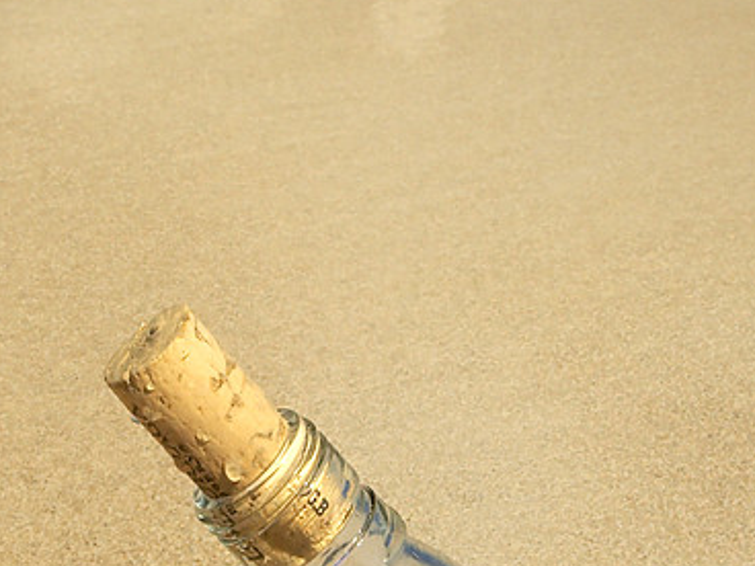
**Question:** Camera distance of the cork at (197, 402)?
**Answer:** 396 mm

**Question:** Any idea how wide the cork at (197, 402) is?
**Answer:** 19 mm

